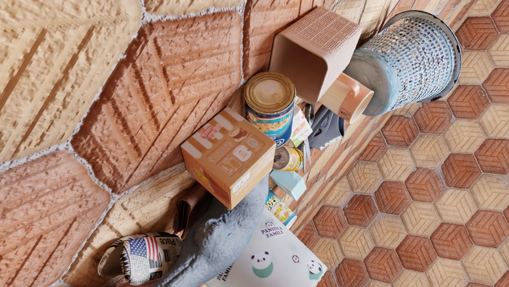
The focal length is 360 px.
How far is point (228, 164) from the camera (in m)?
0.481
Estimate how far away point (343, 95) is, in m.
0.729
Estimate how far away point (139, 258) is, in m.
0.509
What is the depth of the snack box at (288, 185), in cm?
100.7
